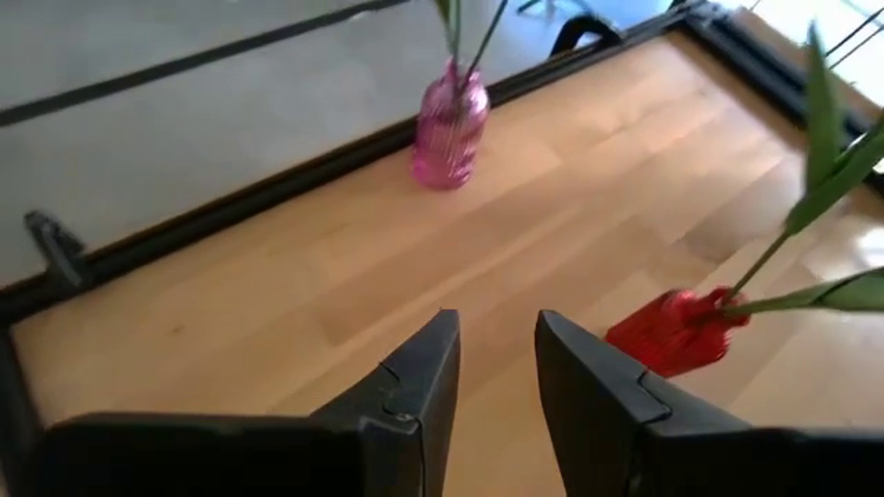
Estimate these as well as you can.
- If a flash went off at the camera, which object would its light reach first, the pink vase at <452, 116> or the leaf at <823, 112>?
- The leaf
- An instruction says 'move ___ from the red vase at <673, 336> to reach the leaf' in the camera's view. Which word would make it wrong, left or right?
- Left
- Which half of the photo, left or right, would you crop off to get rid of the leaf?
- Right
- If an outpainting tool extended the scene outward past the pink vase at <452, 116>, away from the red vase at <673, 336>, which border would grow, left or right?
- Left
